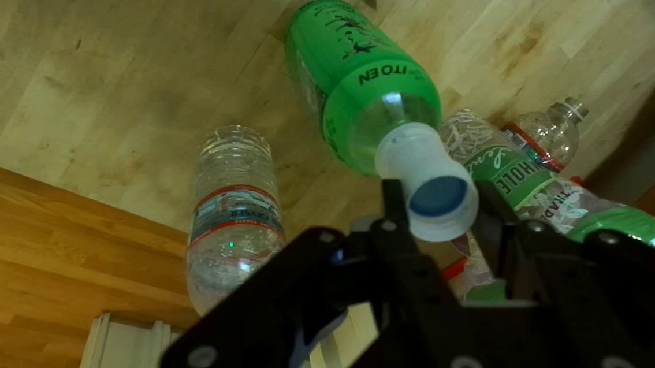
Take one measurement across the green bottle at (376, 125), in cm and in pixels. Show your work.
Physical span: about 6.0 cm
Endpoints: (342, 160), (427, 75)
Span in the image = sqrt((427 - 342)^2 + (160 - 75)^2) = 120 px
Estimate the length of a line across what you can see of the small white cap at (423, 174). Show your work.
Physical span: about 5.3 cm
Endpoints: (397, 128), (459, 235)
Span in the image = sqrt((459 - 397)^2 + (235 - 128)^2) = 124 px
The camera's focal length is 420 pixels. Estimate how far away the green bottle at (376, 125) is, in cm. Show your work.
Depth = focal length * physical span / span in the image = 420 * 6.0 / 120 = 21.0 cm
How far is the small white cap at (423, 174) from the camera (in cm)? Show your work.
Depth = focal length * physical span / span in the image = 420 * 5.3 / 124 = 18.0 cm
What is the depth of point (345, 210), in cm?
44.7
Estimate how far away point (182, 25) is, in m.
0.31
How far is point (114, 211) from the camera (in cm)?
135.8
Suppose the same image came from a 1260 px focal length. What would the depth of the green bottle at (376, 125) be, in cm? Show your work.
Depth = focal length * physical span / span in the image = 1260 * 6.0 / 120 = 63.0 cm
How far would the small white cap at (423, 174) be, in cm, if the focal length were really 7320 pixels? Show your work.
Depth = focal length * physical span / span in the image = 7320 * 5.3 / 124 = 312.9 cm
